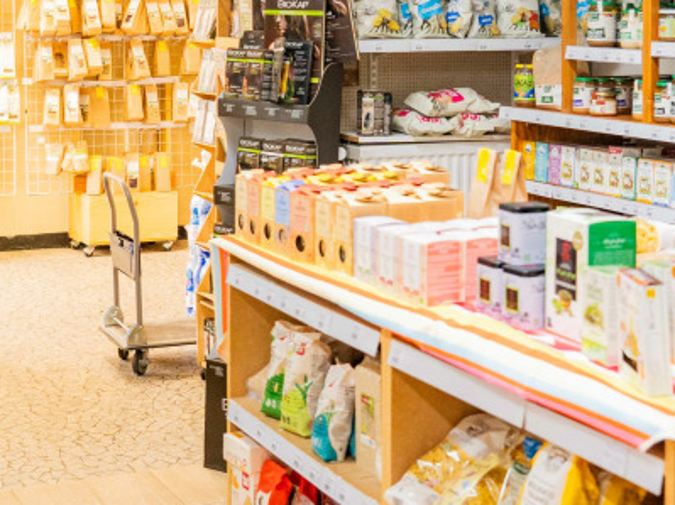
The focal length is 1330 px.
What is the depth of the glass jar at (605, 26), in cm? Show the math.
Endpoints: (602, 1), (602, 46)
Physical span ≈ 17.6 cm
Span in pixels = 46 − 1 = 45 px
Depth = focal length × physical span / span in pixels = 1330 × 17.6 / 45 = 520.2 cm
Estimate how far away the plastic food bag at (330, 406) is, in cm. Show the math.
Endpoints: (342, 362), (327, 462)
Physical span ≈ 23.8 cm
Span in pixels = √((342 − 327)² + (462 − 362)²) = 101 px
Depth = focal length × physical span / span in pixels = 1330 × 23.8 / 101 = 313.4 cm
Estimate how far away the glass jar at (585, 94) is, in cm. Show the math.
Endpoints: (586, 77), (581, 112)
Physical span ≈ 13.9 cm
Span in pixels = √((586 − 581)² + (112 − 77)²) = 35 px
Depth = focal length × physical span / span in pixels = 1330 × 13.9 / 35 = 528.2 cm
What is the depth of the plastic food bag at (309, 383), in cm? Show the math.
Endpoints: (316, 331), (290, 431)
Physical span ≈ 25.9 cm
Span in pixels = √((316 − 290)² + (431 − 331)²) = 103 px
Depth = focal length × physical span / span in pixels = 1330 × 25.9 / 103 = 334.4 cm
